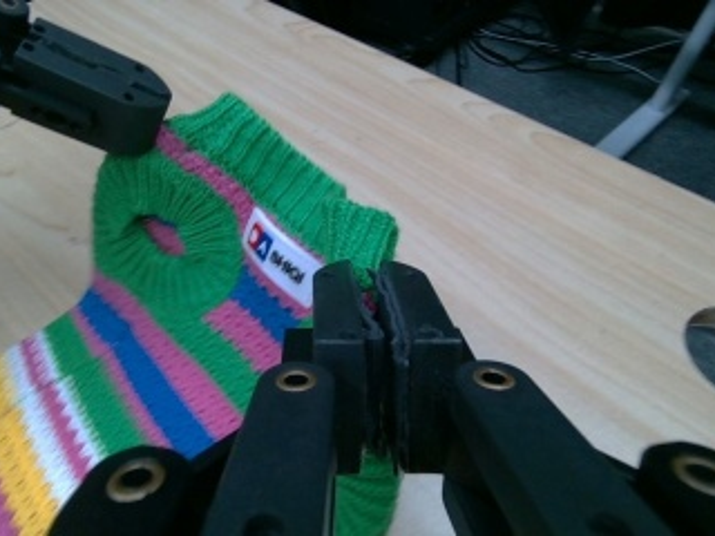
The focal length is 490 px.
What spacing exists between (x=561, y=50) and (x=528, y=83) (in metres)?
0.15

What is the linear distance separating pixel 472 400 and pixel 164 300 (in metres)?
0.15

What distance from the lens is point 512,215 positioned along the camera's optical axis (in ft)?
0.84

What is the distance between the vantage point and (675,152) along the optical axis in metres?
1.26

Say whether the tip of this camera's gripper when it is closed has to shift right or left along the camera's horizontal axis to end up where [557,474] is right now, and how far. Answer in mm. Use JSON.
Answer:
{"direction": "right", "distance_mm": 20}

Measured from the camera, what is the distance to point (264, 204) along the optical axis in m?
0.15

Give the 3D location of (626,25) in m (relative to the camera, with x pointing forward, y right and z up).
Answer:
(1.365, 0.731, 0.662)

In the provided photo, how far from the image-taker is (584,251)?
0.24 meters

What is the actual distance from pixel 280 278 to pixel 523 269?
133 millimetres

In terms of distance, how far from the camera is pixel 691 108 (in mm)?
1374

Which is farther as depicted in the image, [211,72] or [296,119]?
[211,72]

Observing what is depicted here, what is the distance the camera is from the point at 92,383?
0.18 metres

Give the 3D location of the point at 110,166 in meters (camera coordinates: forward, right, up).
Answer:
(0.164, -0.086, 0.036)

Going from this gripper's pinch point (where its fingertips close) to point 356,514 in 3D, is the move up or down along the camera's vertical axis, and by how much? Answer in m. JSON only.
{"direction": "down", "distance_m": 0.045}

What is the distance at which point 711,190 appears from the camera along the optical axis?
1179 millimetres

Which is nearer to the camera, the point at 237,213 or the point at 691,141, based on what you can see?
the point at 237,213

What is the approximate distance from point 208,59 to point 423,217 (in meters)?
0.21

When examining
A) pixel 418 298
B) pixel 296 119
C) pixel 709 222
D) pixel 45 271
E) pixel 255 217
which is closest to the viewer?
pixel 418 298

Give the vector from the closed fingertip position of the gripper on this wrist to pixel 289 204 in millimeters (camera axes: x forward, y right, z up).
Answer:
(39, -23, 26)

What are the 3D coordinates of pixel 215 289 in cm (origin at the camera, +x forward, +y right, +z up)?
(17.7, -5.3, -0.8)

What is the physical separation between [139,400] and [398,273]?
0.13m

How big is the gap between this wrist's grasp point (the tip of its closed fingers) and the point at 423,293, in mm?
26

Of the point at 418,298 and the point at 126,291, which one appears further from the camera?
the point at 126,291

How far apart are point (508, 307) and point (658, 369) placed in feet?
0.21

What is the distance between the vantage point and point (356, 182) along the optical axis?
0.886 ft

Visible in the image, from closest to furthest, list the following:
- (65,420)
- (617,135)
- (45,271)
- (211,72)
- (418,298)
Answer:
1. (418,298)
2. (65,420)
3. (45,271)
4. (211,72)
5. (617,135)

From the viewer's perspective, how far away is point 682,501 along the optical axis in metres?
0.05
